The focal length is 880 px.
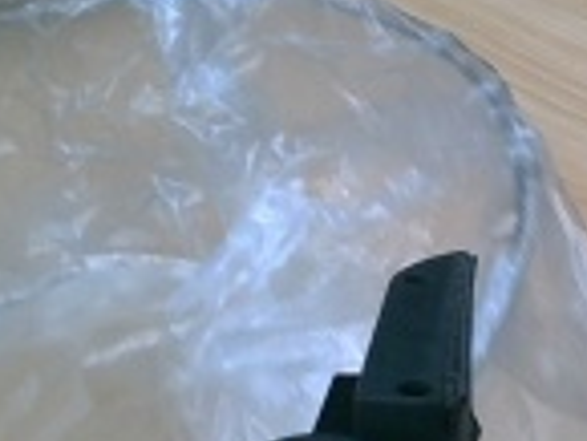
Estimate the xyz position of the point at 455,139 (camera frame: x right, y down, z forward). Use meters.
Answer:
(0.033, -0.017, 0.178)

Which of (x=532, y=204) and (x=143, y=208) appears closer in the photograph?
(x=532, y=204)

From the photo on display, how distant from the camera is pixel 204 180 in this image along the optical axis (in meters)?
0.221

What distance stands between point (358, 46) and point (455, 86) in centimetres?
3.1

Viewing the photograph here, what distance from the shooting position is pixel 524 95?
446 millimetres

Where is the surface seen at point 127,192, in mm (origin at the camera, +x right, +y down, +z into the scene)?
(-38, -6, 226)

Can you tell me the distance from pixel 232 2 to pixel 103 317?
0.080 meters

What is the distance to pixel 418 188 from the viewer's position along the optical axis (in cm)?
18.8

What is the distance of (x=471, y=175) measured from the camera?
0.564ft

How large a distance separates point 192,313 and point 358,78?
0.222 feet

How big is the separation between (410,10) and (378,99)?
1.172 ft

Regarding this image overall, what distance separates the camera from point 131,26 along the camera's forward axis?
0.223 metres

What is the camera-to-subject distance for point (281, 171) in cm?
21.4

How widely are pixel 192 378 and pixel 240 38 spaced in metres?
0.079

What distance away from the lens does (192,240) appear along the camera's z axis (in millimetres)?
223

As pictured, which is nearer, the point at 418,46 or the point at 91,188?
the point at 418,46

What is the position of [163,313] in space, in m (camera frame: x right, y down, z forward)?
(-0.029, 0.022, 0.218)

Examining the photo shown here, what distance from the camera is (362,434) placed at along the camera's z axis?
7.1 centimetres

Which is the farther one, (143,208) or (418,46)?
(143,208)

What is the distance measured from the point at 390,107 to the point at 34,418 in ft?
0.348

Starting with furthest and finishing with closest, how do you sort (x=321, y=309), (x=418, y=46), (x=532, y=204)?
(x=321, y=309)
(x=418, y=46)
(x=532, y=204)

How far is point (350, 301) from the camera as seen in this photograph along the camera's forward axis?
199 mm

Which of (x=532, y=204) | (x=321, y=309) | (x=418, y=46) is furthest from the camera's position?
(x=321, y=309)
